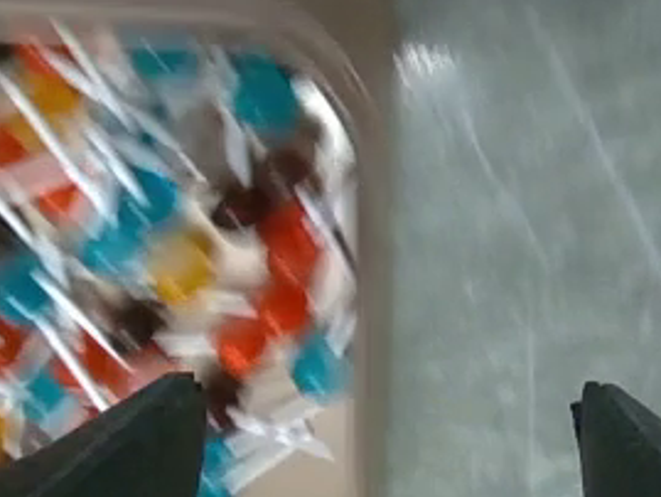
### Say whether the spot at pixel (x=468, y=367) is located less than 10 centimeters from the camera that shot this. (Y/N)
N

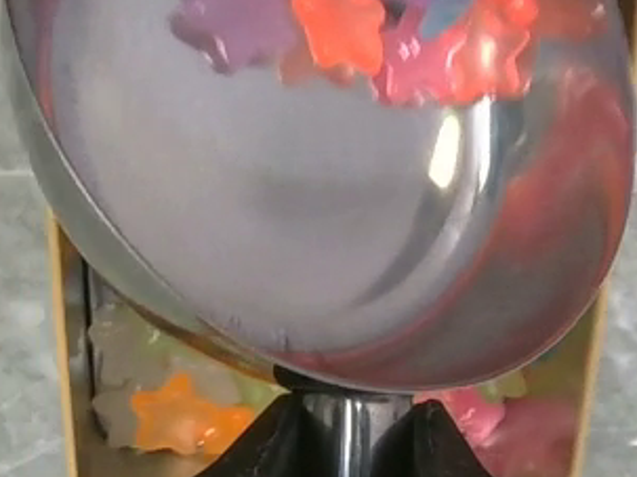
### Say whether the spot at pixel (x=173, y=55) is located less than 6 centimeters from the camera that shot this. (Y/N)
N

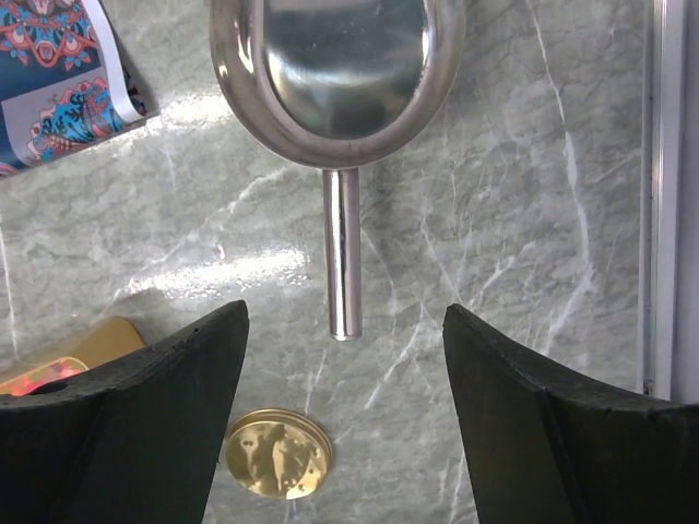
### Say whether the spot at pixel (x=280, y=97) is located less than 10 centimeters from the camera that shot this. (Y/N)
N

